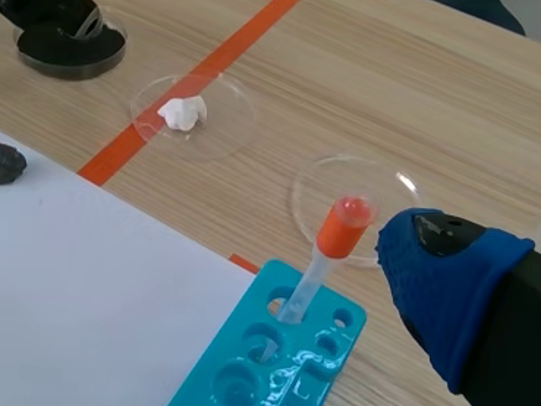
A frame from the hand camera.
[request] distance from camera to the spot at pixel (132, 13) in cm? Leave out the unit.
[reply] 48.9
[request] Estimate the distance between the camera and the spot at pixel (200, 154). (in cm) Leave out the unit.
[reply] 39.6
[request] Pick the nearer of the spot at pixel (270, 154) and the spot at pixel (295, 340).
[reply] spot at pixel (295, 340)
